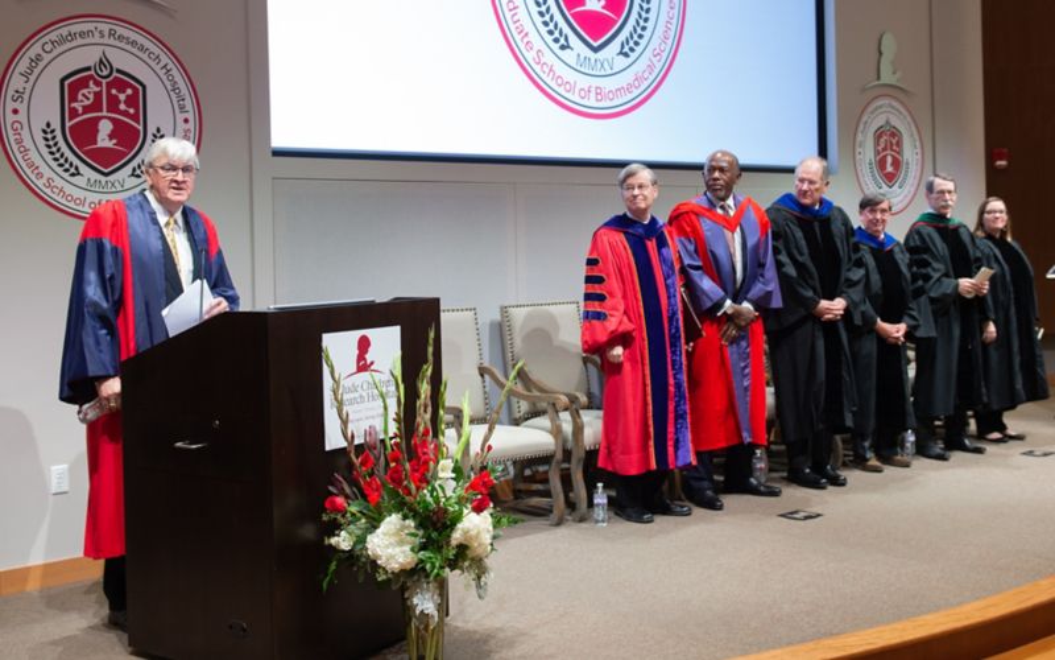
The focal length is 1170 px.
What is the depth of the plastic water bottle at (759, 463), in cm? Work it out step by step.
Endpoints: (759, 447), (760, 483)
Physical span ≈ 18.8 cm
Span in the image = √((760 − 759)² + (483 − 447)²) = 36 px
Depth = focal length × physical span ÷ span in the image = 1170 × 18.8 ÷ 36 = 611.0 cm
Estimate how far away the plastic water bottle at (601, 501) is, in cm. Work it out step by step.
Endpoints: (600, 482), (600, 525)
Physical span ≈ 19.5 cm
Span in the image = 525 − 482 = 43 px
Depth = focal length × physical span ÷ span in the image = 1170 × 19.5 ÷ 43 = 530.6 cm
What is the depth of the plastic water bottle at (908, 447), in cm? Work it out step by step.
Endpoints: (908, 429), (907, 465)
Physical span ≈ 20.5 cm
Span in the image = √((908 − 907)² + (465 − 429)²) = 36 px
Depth = focal length × physical span ÷ span in the image = 1170 × 20.5 ÷ 36 = 666.2 cm
